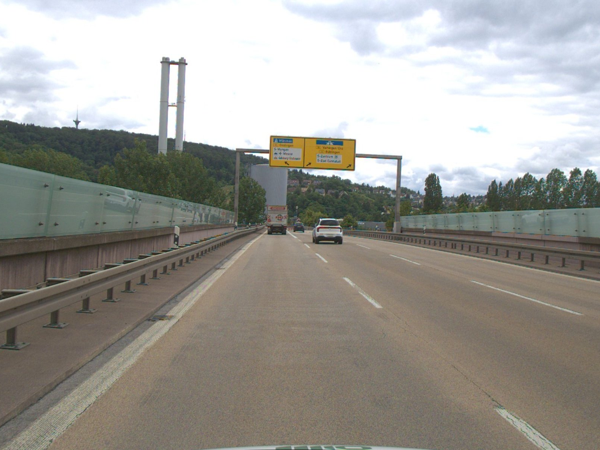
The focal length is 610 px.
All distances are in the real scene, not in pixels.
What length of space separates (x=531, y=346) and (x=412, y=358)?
1.87 metres

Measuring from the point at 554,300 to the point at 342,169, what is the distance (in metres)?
44.3

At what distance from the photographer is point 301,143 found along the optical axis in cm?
5630

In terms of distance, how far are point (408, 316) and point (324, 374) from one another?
4.24m

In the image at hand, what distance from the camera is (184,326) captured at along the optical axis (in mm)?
8770

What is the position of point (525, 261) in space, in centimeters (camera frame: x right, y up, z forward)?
(898, -137, 2422)

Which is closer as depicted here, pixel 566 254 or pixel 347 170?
pixel 566 254

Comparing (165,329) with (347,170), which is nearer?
(165,329)

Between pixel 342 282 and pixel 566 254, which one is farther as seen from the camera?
pixel 566 254

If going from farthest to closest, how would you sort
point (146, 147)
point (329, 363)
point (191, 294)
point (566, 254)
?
point (146, 147), point (566, 254), point (191, 294), point (329, 363)

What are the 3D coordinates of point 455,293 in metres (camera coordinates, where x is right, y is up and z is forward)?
(3.48, -1.47, 13.63)

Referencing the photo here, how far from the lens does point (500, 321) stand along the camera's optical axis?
988 cm

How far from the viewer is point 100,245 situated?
42.8ft

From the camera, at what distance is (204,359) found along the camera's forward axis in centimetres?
678

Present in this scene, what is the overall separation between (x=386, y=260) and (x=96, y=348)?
60.3 ft

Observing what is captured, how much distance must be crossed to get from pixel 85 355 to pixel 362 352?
126 inches

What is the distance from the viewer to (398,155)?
5676cm

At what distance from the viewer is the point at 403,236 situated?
48038 mm

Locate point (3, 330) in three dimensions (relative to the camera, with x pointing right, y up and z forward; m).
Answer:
(-2.73, -0.92, 5.53)

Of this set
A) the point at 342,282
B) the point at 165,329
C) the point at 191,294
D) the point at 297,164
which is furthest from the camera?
the point at 297,164

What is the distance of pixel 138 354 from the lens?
6.97 meters

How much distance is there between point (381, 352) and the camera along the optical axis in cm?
730

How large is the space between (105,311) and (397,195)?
4903cm
